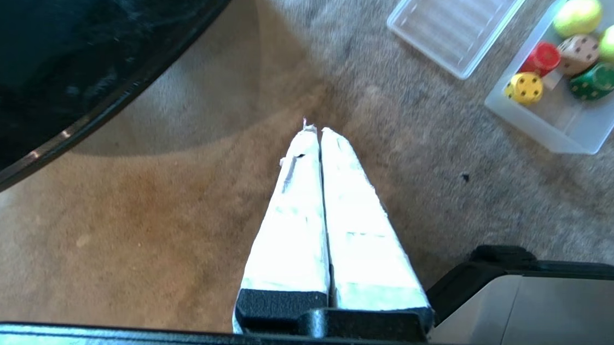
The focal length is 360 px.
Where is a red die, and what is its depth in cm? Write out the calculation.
Position in the image: (543, 60)
Edge pixels: (534, 73), (553, 45)
Span in the image = √((553 − 534)² + (73 − 45)²) = 34 px
Actual span ≈ 5.8 cm
Distance = focal length × actual span / span in the image = 360 × 5.8 / 34 = 61.4 cm
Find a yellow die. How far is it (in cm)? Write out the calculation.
Position in the image: (523, 91)
Edge pixels: (510, 80), (541, 95)
Span in the image = √((541 − 510)² + (95 − 80)²) = 34 px
Actual span ≈ 5.8 cm
Distance = focal length × actual span / span in the image = 360 × 5.8 / 34 = 61.4 cm
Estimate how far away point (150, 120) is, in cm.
67.3
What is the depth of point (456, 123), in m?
0.662
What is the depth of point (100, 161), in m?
0.667
